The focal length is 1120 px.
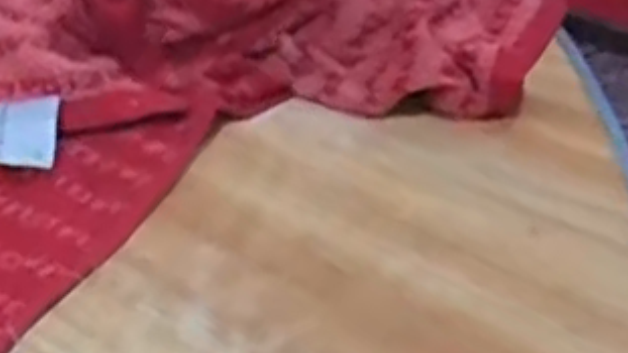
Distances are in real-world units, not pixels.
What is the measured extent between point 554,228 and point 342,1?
135 millimetres

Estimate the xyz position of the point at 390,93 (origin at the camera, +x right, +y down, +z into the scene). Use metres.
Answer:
(0.033, -0.036, 0.485)

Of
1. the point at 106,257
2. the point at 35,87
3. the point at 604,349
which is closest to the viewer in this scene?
the point at 604,349

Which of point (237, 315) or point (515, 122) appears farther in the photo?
point (515, 122)

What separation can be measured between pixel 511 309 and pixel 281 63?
16.1 centimetres

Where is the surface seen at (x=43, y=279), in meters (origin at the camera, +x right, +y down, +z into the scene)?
(-0.102, 0.039, 0.415)

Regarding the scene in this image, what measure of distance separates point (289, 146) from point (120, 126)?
0.076m

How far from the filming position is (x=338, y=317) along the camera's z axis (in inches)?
15.99

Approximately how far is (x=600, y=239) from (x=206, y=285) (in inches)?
5.91

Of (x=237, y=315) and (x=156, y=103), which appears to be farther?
(x=156, y=103)

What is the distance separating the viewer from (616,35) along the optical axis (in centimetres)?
186.9

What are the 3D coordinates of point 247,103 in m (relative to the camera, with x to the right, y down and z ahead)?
(-0.030, -0.032, 0.494)

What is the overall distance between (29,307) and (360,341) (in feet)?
0.399

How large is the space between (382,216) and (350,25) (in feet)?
0.328

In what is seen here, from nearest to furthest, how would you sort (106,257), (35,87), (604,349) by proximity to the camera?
(604,349), (106,257), (35,87)

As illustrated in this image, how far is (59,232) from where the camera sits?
436 millimetres

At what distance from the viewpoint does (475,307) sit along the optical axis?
16.08 inches

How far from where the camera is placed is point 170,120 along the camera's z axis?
490 millimetres

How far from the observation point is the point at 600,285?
410 millimetres

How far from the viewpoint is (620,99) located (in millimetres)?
1892

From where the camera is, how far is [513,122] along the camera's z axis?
0.483 m

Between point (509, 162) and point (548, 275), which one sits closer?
point (548, 275)

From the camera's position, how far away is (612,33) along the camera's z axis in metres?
1.866
